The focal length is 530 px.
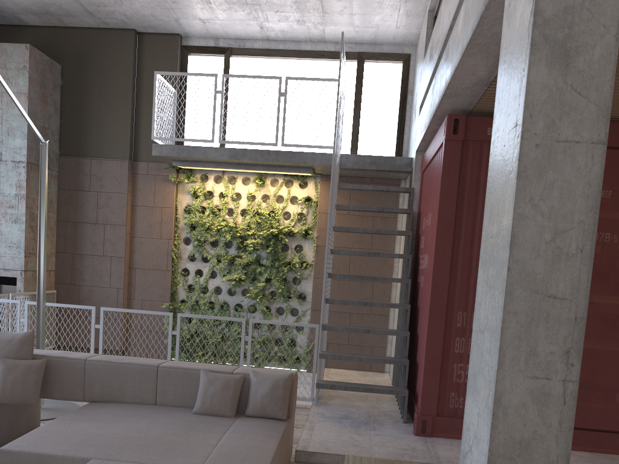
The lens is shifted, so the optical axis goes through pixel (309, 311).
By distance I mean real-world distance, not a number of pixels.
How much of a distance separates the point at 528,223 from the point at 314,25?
6.67 metres

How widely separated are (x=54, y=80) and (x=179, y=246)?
3117 millimetres

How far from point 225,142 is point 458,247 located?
390cm

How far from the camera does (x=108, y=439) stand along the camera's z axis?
11.5 feet

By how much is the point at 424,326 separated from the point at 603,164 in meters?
3.48

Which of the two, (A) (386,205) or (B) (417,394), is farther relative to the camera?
(A) (386,205)

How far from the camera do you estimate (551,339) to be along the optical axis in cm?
218

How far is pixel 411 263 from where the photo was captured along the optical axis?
6965mm

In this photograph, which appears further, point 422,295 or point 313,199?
point 313,199

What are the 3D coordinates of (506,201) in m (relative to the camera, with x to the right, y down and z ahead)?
(0.84, -0.47, 2.25)

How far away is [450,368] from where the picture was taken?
17.0ft

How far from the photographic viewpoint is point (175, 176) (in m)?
8.30

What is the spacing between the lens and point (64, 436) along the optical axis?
3.53 metres

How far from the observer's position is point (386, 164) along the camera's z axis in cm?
724

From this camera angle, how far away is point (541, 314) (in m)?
2.18

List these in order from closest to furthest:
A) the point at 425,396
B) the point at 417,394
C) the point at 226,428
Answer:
the point at 226,428 < the point at 425,396 < the point at 417,394

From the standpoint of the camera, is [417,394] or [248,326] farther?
[248,326]

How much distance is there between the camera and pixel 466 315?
513 cm

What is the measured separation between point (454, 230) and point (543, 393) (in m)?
3.11

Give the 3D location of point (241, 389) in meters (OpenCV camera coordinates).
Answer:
(-0.55, 0.63, 4.28)

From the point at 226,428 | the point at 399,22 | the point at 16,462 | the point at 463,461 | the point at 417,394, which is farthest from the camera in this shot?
the point at 399,22

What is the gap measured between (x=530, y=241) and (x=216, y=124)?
722cm

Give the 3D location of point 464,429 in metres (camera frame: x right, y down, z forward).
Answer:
(0.80, 0.60, 2.72)
